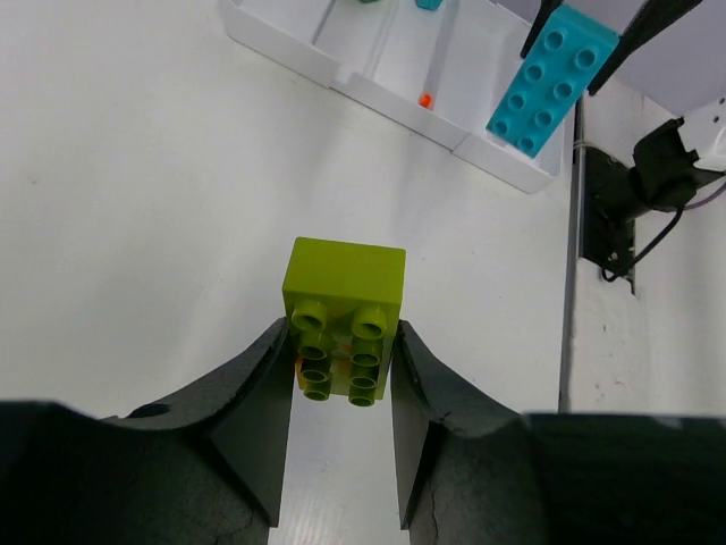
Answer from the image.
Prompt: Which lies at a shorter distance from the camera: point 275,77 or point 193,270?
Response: Between point 275,77 and point 193,270, the lens is nearest to point 193,270.

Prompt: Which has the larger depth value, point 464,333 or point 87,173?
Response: Between point 464,333 and point 87,173, the greater distance from the camera belongs to point 464,333.

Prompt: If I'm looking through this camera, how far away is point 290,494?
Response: Along the camera's viewing axis, point 290,494 is 355 mm out.

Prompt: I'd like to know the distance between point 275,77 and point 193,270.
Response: Point 275,77 and point 193,270 are 247 mm apart.

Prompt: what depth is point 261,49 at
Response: The range from the camera to point 261,49 is 492 mm.

